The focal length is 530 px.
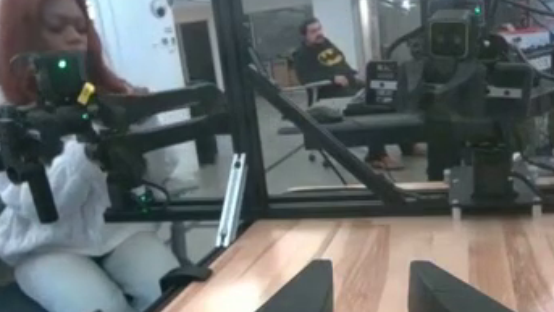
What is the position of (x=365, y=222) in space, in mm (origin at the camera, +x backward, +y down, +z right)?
(-747, 96, 129)

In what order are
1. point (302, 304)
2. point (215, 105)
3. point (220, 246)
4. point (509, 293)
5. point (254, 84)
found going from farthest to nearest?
point (215, 105)
point (254, 84)
point (220, 246)
point (509, 293)
point (302, 304)

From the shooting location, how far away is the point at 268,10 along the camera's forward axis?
14.142 ft

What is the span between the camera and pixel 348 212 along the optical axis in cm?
78.4

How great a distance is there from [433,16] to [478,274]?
0.291 metres

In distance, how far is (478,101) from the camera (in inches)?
22.61

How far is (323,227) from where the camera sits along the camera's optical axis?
0.756m

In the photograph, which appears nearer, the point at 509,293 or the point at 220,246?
the point at 509,293

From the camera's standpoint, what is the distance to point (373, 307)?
19.88 inches

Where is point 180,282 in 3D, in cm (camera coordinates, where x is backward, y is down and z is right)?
(-63.3, 15.2, -11.5)

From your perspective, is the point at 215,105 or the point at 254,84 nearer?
the point at 254,84

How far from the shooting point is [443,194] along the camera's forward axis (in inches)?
30.64

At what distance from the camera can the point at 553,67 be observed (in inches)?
32.04

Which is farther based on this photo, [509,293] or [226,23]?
[226,23]

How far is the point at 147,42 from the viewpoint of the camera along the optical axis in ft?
12.050

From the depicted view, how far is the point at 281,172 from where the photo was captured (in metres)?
0.912

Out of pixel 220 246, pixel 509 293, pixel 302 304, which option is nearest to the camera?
pixel 302 304

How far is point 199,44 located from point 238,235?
11.949ft

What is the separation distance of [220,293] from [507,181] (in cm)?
42.1

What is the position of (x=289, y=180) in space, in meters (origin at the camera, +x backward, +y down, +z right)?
(-0.918, 0.043, 0.024)

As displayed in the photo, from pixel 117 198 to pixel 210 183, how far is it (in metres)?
0.159

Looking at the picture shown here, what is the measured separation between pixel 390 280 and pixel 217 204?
384 millimetres

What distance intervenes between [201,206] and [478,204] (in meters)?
0.440
